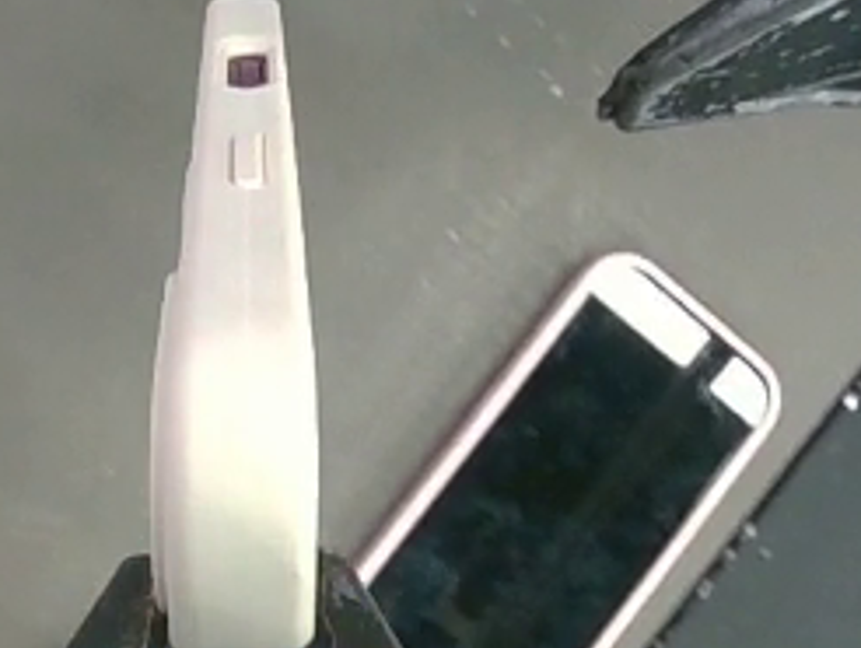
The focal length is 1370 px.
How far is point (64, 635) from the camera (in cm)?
39.9
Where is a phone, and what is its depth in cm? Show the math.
Location: (582, 474)
Opposite edges: (467, 421), (668, 573)
Size in pixels = √((668 - 467)² + (573 - 421)²) = 252 px
Real size ≈ 8.0 cm
Depth = focal length × real size / size in pixels = 1370 × 8.0 / 252 = 43.5 cm
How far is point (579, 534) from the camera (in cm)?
41.3
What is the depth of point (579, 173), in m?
0.42
